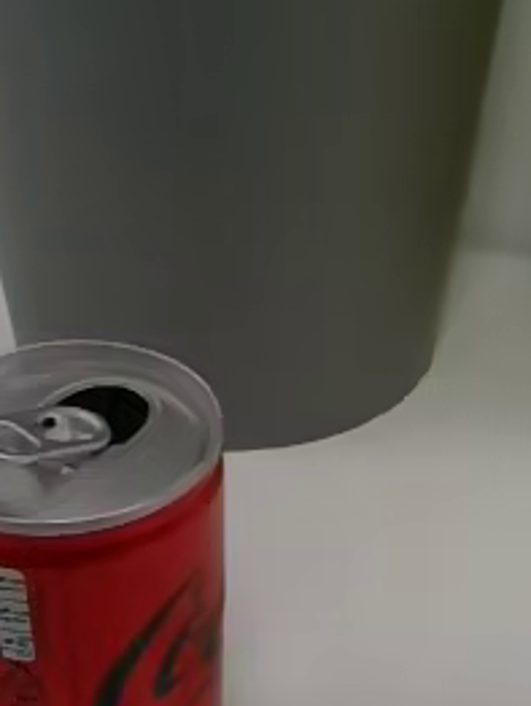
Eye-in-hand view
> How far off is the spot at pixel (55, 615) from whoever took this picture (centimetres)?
approx. 15.6 centimetres
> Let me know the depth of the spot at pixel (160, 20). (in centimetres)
approx. 26.3 centimetres
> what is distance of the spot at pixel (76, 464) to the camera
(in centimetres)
approx. 16.3 centimetres
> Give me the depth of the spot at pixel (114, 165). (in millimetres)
approx. 292 millimetres
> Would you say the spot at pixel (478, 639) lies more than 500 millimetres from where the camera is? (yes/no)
no
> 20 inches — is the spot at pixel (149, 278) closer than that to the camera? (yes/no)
yes
